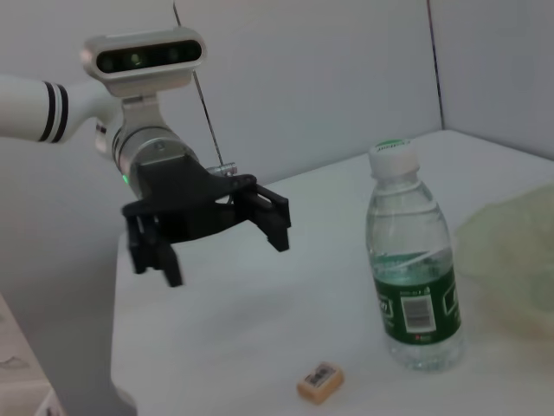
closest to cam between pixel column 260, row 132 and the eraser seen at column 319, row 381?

The eraser seen at column 319, row 381.

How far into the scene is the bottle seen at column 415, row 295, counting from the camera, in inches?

Around 14.8 inches.

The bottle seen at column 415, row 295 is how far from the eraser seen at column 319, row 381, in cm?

Around 10.1 centimetres.

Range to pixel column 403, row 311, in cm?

Around 38.5 centimetres.

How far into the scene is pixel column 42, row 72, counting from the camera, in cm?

Around 76.2 centimetres.

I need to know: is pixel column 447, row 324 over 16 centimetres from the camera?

Yep.

